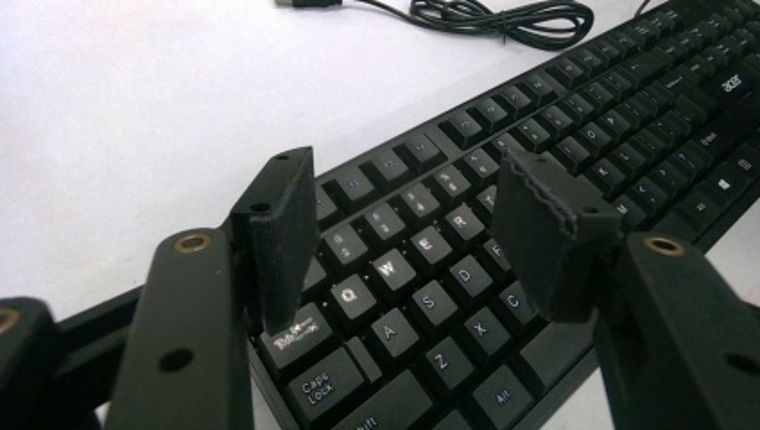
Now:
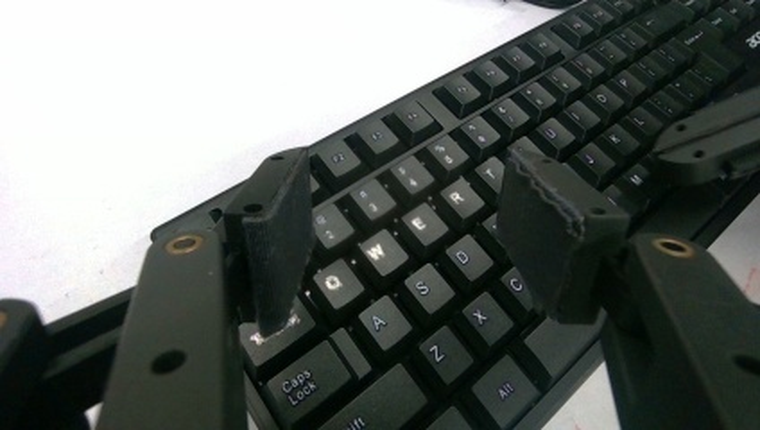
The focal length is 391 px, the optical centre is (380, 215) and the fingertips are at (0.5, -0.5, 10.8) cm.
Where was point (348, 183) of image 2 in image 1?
[362, 206]
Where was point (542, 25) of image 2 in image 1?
[538, 67]
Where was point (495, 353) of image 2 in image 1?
[494, 363]
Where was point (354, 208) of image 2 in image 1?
[367, 229]
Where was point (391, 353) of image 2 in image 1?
[400, 360]
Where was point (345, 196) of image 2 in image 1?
[359, 217]
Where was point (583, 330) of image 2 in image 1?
[575, 342]
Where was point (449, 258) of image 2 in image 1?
[452, 276]
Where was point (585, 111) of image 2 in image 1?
[576, 146]
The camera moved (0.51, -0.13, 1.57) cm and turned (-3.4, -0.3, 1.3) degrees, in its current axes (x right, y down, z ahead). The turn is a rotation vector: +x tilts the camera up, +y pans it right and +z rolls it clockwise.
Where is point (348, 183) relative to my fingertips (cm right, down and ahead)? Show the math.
Same point in image 1: (362, 206)
Lens distortion: small
Without the rotation = (362, 206) rotated by (3.4, 0.3, -1.3) degrees = (364, 183)
Disparity in x = 364 − 348 = 16 px
Pixels from centre = 364 − 380 = -16 px
Depth = (focal length × move right − pixels from centre × move ahead) / disparity = (391 × 0.51 − (-16) × 1.57) / 16 = (199.41 − (-25.12)) / 16 = 224.53 / 16 = 14.0 cm
Right of the camera = (x − centre x) × depth / focal length = (348 − 380) × 14.0 / 391 = -1.1 cm
Down from the camera = (y − centre y) × depth / focal length = (183 − 215) × 14.0 / 391 = -1.1 cm
Offset = (right, down, depth) − fingertips = (-1.1, -1.1, 14.0) − (0.5, -0.5, 10.8) = (-1.6, -0.6, 3.2) cm
Between the fingers? no
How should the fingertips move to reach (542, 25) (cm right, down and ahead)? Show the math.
Same point in image 1: (538, 67)
Lens distortion: small
Without the rotation = (538, 67) rotated by (3.4, 0.3, -1.3) degrees = (541, 36)
Disparity in y = 36 − 25 = 11 px
Pixels from centre = 36 − 215 = -179 px
Depth = (focal length × move down − pixels from centre × move ahead) / disparity = (391 × (-0.13) − (-179) × 1.57) / 11 = (-50.83 − (-281.03)) / 11 = 230.2 / 11 = 20.9 cm
Right of the camera = (x − centre x) × depth / focal length = (542 − 380) × 20.9 / 391 = 8.7 cm
Down from the camera = (y − centre y) × depth / focal length = (25 − 215) × 20.9 / 391 = -10.2 cm
Offset = (right, down, depth) − fingertips = (8.7, -10.2, 20.9) − (0.5, -0.5, 10.8) = (8.2, -9.7, 10.1) cm
Between the fingers? no
